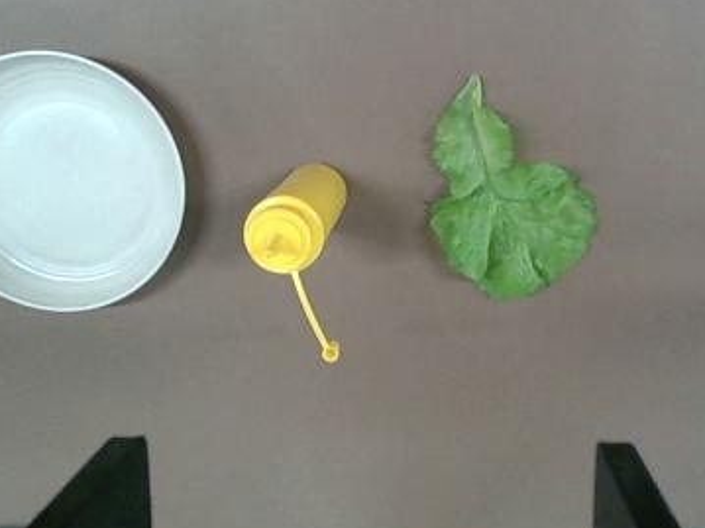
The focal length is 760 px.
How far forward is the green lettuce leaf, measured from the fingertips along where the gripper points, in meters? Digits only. 0.411
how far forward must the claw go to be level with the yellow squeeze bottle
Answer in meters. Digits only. 0.276
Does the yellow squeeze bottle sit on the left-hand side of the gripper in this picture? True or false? true
